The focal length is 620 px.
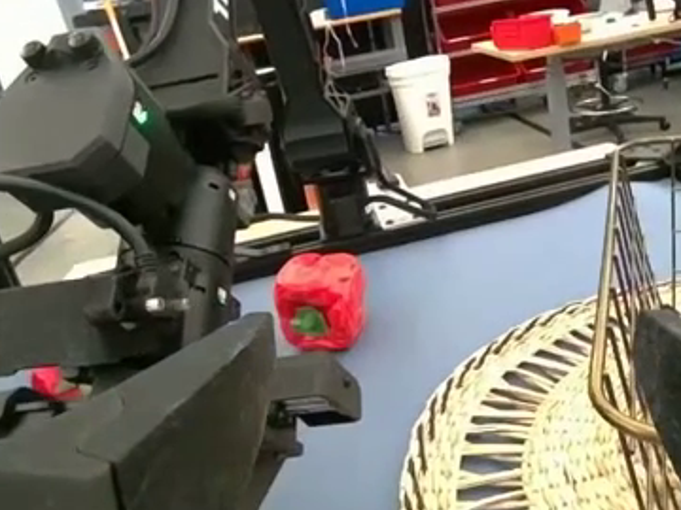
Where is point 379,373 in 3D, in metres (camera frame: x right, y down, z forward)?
(0.028, 0.082, 0.432)

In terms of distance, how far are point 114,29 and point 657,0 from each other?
2113 mm

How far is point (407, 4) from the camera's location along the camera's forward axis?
3.778 metres

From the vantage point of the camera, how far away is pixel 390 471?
1.130 feet

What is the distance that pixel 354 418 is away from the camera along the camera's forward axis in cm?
27.5

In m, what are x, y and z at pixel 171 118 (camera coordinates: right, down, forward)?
(-0.085, -0.070, 0.316)

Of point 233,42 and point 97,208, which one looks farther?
point 233,42

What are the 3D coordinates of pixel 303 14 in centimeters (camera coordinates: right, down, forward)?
(-3.1, -21.3, 53.7)

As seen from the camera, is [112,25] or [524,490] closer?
[524,490]

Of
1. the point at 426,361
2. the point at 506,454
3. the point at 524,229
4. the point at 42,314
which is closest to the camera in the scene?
the point at 42,314

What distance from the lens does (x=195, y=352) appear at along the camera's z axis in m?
0.089

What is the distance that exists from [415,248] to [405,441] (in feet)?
0.911

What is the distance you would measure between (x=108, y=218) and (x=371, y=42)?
375.8 cm

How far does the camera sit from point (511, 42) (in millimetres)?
2352

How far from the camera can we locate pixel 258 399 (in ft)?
0.321

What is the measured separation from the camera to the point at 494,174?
2.371ft

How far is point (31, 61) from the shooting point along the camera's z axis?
0.871 feet

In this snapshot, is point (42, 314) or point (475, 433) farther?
point (475, 433)

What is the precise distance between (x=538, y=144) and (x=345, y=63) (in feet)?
4.266

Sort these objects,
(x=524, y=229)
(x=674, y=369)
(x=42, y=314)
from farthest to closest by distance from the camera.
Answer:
1. (x=524, y=229)
2. (x=42, y=314)
3. (x=674, y=369)

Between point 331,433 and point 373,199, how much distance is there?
0.310 m

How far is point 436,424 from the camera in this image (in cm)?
36.1

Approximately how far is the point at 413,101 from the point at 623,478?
11.187 feet
